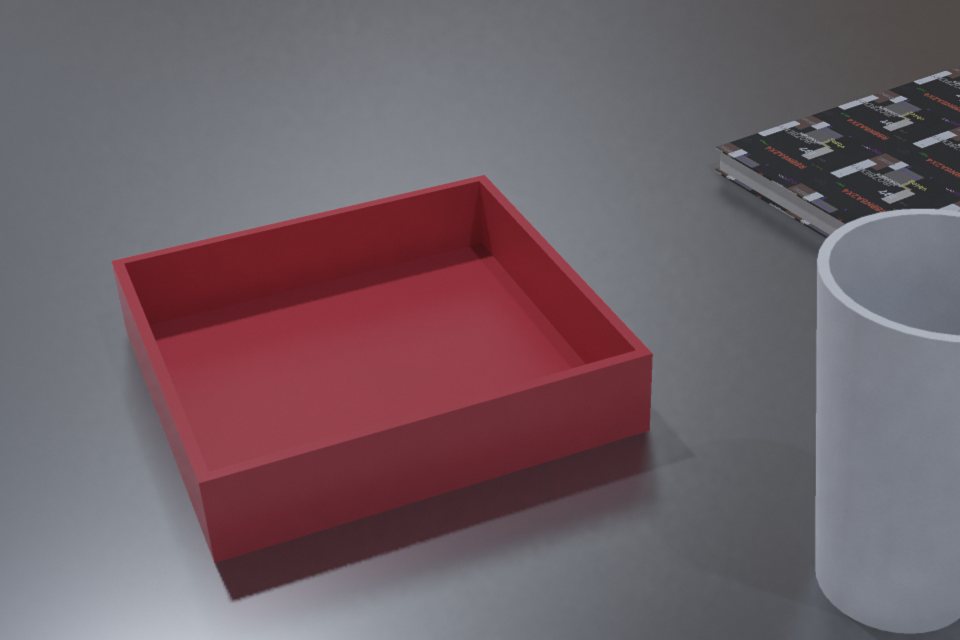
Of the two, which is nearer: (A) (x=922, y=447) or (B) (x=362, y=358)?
(A) (x=922, y=447)

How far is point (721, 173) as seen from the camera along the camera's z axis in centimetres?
64.6

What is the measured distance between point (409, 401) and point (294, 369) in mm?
50

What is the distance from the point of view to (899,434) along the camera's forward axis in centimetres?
36.1

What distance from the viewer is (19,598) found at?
0.432 metres

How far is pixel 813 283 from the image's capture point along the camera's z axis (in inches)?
22.28

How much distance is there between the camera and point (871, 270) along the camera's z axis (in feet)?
1.296

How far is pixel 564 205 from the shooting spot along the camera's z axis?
628 millimetres

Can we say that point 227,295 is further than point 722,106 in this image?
No

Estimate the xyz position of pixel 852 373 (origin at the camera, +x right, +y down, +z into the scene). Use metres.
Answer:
(0.097, 0.014, 0.361)

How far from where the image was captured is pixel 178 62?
78.3 cm

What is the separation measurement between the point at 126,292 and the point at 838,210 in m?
0.296

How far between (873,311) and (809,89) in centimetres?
34.5

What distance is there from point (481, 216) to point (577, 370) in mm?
142

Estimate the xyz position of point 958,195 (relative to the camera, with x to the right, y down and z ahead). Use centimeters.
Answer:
(20.6, -5.4, 59.7)

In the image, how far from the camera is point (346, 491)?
44.8cm

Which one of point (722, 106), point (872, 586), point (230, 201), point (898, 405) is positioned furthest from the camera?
point (722, 106)
